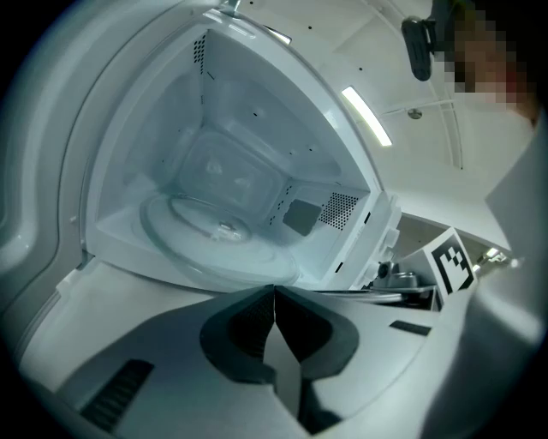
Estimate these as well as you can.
Need the farther of pixel (387,203) and pixel (216,184) from the camera.
pixel (216,184)
What's the as-the-crow-flies distance from pixel (336,182) to pixel (387,203)? I need it in centimeters. Round it. Just the number.
10
I'm wondering how far pixel (314,297) is from pixel (272,124). I need it in centimeters. Round it. Just the number.
24
Checking: how far is pixel (314,297) from my camera right now? I need it in centimeters. Round it. Just the number.
8
i need the depth for pixel (157,204)
I need it in centimeters. Round it. Just the number.
15
In three-dimensional space, how far apart are pixel (157,204) and pixel (216,184)? I need it in centimeters. Round it. Just the number.
18
Say the depth of pixel (272,124). I need it in centimeters. Round it. Just the number.
19
